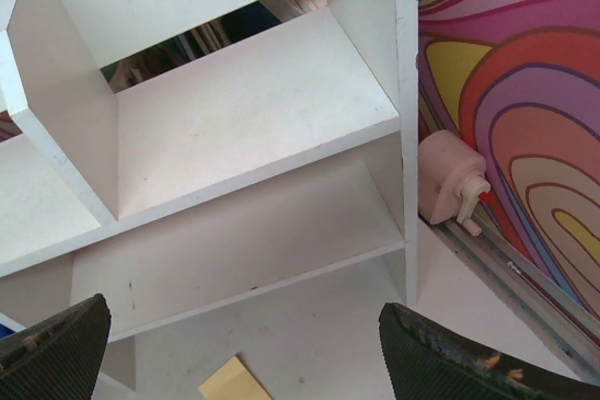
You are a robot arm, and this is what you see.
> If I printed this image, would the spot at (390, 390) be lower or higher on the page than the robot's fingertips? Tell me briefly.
The spot at (390, 390) is lower in the image.
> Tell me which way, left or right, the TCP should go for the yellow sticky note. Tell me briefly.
Left, I think.
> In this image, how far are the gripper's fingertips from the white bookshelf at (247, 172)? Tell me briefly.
5.2in in a straight line.
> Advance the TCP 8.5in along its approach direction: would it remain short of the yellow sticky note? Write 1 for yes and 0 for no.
0
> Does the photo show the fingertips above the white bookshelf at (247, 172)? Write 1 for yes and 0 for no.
0.
